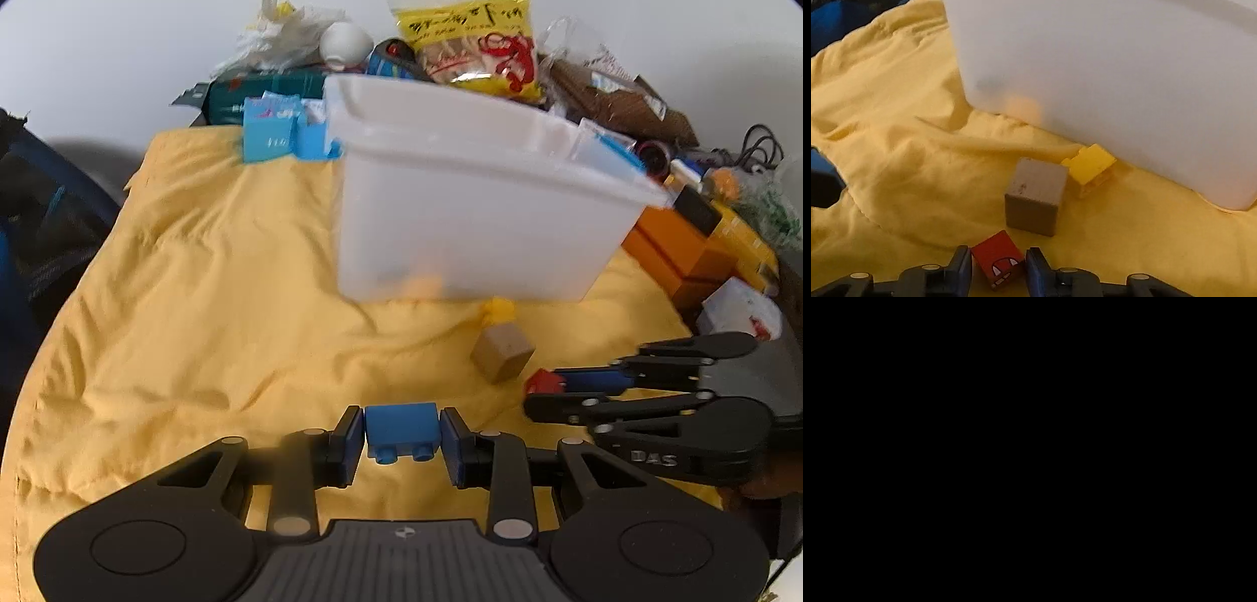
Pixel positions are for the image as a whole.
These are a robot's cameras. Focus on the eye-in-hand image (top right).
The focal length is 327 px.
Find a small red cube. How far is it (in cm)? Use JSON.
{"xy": [998, 264], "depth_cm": 14.2}
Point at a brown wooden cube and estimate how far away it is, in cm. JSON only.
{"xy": [1036, 196], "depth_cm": 15.8}
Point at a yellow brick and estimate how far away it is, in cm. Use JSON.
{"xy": [1089, 169], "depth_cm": 18.3}
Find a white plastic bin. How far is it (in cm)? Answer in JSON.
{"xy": [1133, 69], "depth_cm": 14.8}
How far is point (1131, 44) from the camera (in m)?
0.138
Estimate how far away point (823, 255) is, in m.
0.168
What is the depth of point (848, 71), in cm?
30.8
